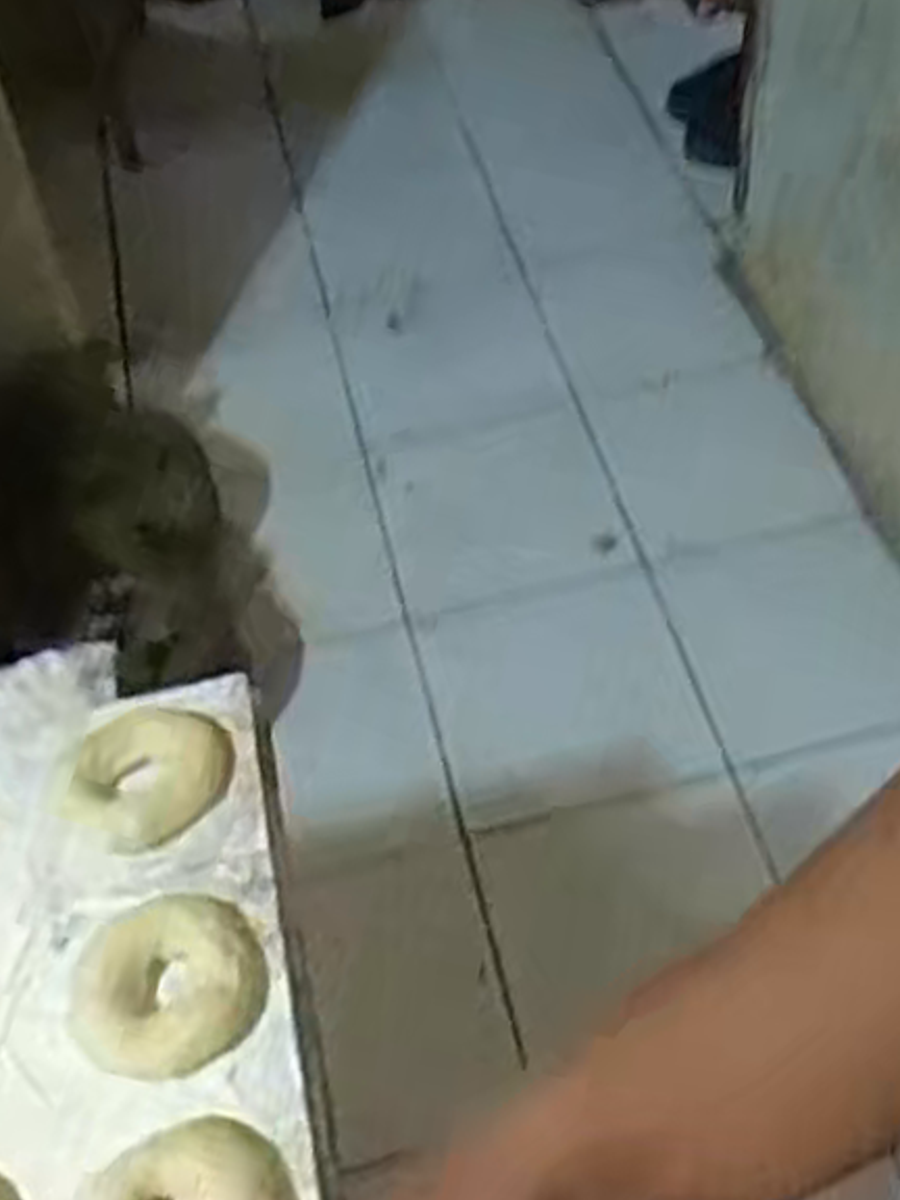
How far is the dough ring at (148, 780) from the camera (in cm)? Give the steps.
Opposite edges: (66, 776), (232, 776)
Actual size ≈ 7.5 cm
Size in pixels = 232 - 66 = 166 px
Focal length ≈ 1520 px
Depth = focal length * actual size / size in pixels = 1520 * 7.5 / 166 = 68.7 cm
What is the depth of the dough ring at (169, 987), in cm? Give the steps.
Opposite edges: (69, 990), (268, 989)
Actual size ≈ 8.1 cm
Size in pixels = sqrt((268 - 69)^2 + (990 - 989)^2) = 199 px
Depth = focal length * actual size / size in pixels = 1520 * 8.1 / 199 = 61.9 cm
